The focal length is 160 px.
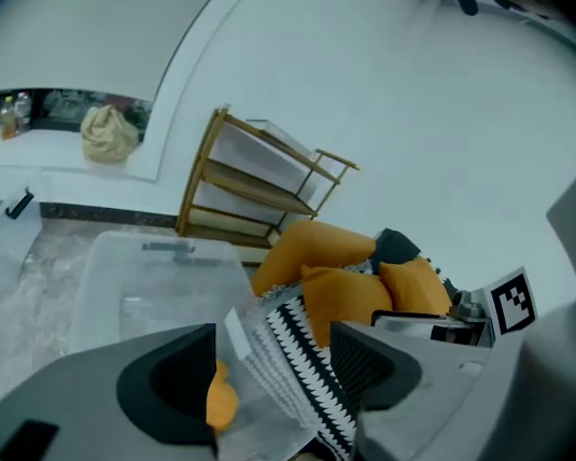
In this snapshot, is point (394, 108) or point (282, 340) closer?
point (282, 340)

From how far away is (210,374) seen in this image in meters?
0.065

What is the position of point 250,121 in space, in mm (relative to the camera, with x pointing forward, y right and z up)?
(581, -145, 443)

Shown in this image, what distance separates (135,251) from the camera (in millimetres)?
379

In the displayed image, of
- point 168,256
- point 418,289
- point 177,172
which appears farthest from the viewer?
point 177,172

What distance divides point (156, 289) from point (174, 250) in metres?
0.162

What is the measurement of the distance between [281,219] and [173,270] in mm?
872

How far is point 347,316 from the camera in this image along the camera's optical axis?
1.039 ft

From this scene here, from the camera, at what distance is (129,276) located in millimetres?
380

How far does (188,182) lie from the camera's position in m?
0.742

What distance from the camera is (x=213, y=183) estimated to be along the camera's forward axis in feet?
1.835

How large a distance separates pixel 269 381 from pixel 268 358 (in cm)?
7.1

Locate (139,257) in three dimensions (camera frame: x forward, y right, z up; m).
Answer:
(0.393, -0.465, -0.081)

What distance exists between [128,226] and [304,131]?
116.5 cm

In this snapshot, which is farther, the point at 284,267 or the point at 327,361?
the point at 284,267

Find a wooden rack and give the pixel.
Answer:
[256, 191]

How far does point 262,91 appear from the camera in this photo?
0.665m

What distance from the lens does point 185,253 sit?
492mm
